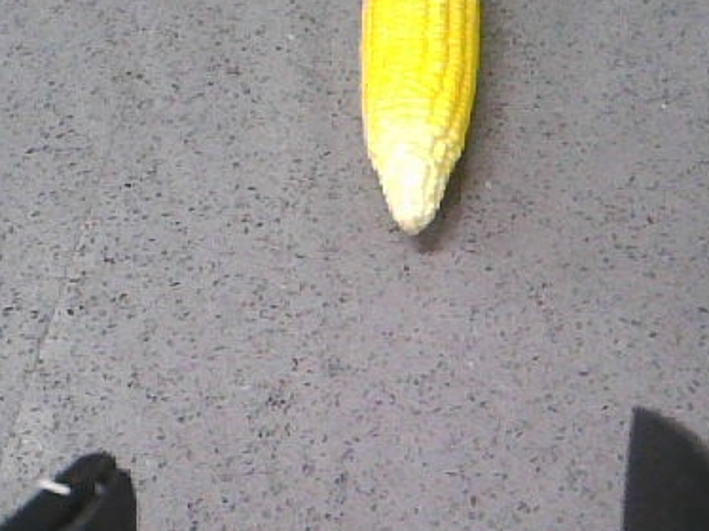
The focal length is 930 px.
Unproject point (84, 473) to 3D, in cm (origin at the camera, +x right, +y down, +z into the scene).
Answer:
(-3.0, 2.3, 10.6)

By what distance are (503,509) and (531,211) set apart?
121 millimetres

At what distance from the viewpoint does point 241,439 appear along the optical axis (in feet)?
0.993

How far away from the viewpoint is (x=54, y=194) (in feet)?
1.200

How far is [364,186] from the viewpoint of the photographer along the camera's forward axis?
0.367 metres

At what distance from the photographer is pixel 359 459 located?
29.8 cm

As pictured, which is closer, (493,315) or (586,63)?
(493,315)

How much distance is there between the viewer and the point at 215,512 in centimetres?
28.8

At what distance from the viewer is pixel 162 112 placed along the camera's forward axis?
39.2 centimetres

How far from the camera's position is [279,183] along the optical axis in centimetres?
36.9

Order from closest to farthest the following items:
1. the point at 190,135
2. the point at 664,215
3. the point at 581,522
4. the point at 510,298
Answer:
the point at 581,522 < the point at 510,298 < the point at 664,215 < the point at 190,135

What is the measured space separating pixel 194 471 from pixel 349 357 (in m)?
0.064

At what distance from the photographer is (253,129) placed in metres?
0.386

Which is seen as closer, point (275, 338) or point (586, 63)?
point (275, 338)

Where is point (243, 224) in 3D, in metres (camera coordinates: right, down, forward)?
(-0.042, -0.016, 0.356)

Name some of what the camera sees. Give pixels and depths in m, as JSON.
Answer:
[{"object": "corn", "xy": [423, 36], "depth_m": 0.354}]

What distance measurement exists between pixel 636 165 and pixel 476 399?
126mm
